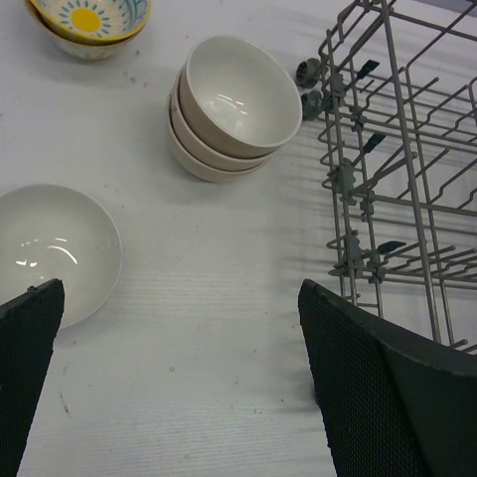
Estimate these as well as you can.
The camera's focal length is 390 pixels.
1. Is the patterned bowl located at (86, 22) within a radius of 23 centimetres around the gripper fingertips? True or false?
False.
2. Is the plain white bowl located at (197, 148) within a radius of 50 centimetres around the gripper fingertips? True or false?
True.
